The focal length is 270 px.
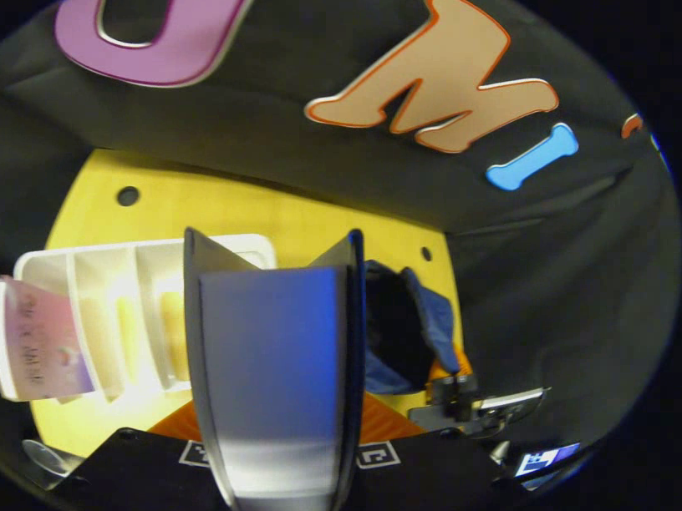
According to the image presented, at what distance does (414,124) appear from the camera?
321 mm

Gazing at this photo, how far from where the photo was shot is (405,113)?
0.978ft

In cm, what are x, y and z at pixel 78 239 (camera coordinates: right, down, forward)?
(-46.8, -4.0, 30.8)

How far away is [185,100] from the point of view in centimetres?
24.8

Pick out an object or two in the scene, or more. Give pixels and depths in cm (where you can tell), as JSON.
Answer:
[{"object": "white bookshelf", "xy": [119, 292], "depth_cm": 33.9}, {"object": "book", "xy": [273, 376], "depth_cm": 6.1}, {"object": "schoolbag", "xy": [406, 326]}]

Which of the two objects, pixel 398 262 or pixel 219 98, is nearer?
pixel 219 98

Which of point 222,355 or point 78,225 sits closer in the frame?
point 222,355

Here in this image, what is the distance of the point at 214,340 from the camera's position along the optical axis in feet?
0.197

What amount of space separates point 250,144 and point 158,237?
0.863 feet

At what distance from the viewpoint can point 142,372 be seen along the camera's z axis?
321 millimetres

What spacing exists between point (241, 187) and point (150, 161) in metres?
0.224

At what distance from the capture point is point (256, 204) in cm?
56.2

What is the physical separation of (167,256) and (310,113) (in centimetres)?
29.5

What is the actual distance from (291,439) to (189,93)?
38.1 cm

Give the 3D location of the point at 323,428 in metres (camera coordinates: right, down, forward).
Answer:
(-0.002, 0.055, 0.061)

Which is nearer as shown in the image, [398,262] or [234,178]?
[234,178]

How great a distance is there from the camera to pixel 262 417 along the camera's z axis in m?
0.058

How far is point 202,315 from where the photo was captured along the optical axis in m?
0.061
